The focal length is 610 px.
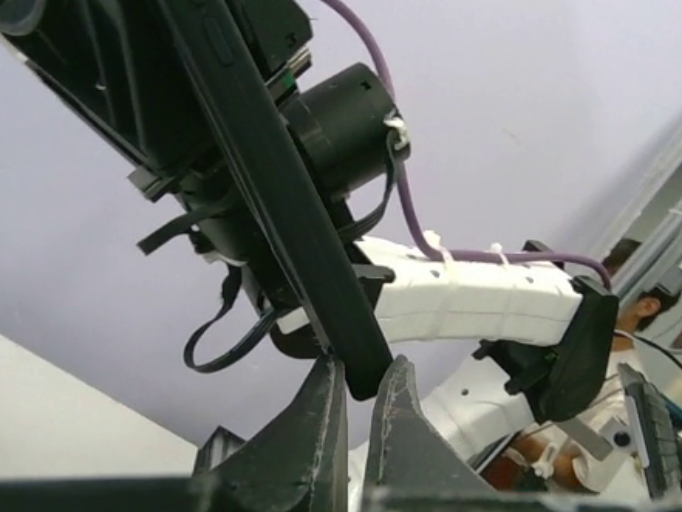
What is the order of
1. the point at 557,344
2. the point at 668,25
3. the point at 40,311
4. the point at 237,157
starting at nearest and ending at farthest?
1. the point at 237,157
2. the point at 557,344
3. the point at 40,311
4. the point at 668,25

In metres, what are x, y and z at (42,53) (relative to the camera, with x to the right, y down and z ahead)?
(-0.101, -0.068, 0.219)

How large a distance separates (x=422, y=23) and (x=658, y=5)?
1.063 feet

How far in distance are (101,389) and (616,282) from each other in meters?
0.666

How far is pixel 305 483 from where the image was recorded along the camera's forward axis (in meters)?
0.074

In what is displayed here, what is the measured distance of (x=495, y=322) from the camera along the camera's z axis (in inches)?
16.43

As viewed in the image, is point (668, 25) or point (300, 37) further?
point (668, 25)

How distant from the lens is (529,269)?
0.432 m

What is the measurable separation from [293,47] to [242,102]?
9.0 cm

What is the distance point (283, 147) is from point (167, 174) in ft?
0.296

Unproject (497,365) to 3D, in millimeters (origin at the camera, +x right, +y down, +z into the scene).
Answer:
(129, 91, 489)

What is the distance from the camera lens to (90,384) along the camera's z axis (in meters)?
0.761

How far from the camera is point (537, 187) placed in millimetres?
816

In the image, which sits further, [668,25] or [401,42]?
[668,25]

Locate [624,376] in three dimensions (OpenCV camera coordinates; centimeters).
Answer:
(33.2, 14.1, 68.0)

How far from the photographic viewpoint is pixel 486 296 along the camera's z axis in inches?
15.79

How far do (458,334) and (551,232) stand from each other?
1.598ft

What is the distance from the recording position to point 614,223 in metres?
0.851

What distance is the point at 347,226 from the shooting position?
1.089 ft

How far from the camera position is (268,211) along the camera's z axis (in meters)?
0.132

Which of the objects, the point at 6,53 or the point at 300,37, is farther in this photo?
the point at 6,53

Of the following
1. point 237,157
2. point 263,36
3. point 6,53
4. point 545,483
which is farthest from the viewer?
point 545,483

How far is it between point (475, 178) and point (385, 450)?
2.436 ft
